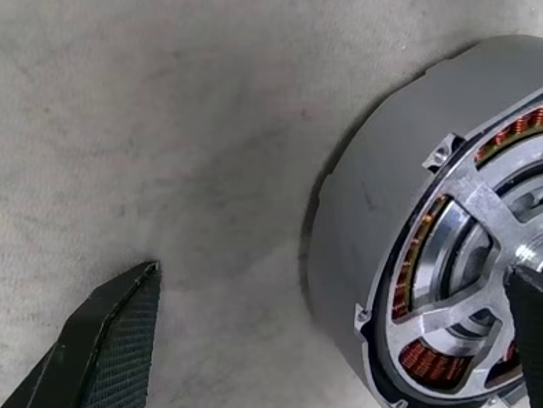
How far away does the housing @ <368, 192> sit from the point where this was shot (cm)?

10.1cm.

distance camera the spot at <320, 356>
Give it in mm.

133mm.

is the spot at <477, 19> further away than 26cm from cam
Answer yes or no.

No.

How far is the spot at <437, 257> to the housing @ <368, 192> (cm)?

2.0cm.

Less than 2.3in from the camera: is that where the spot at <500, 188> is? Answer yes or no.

No.

